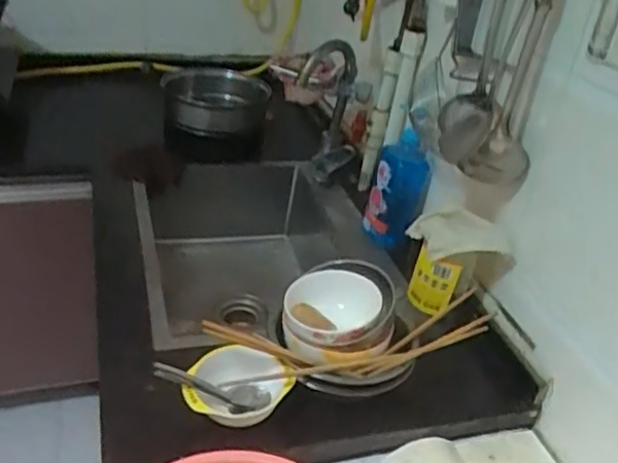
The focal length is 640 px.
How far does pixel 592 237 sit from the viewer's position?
847mm

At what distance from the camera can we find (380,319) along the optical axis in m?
0.817

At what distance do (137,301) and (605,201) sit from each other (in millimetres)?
687

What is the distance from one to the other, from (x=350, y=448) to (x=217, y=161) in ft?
2.809

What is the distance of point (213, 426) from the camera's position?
2.627 feet

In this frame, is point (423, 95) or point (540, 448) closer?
point (540, 448)

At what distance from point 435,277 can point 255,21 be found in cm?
133.5

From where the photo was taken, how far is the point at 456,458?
2.759 ft

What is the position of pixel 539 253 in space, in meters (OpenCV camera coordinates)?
(0.325, 0.031, 0.899)

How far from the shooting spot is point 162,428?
2.666 feet

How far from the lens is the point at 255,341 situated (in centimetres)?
80.3

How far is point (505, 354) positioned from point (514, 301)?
79 millimetres

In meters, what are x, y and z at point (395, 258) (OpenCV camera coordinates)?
(0.164, 0.052, 1.216)

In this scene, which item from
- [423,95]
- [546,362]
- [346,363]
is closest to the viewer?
[346,363]

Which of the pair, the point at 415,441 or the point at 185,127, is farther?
the point at 185,127

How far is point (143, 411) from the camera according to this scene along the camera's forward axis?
82.1 cm

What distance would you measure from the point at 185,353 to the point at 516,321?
478mm

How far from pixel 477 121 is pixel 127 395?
581 millimetres

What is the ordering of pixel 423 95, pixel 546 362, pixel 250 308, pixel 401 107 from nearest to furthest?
1. pixel 546 362
2. pixel 423 95
3. pixel 401 107
4. pixel 250 308

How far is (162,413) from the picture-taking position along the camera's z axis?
32.31 inches

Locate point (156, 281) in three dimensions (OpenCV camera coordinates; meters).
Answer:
(-0.248, 0.081, 1.033)

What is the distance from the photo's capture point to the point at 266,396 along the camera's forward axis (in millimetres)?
822

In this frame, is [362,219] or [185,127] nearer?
[362,219]
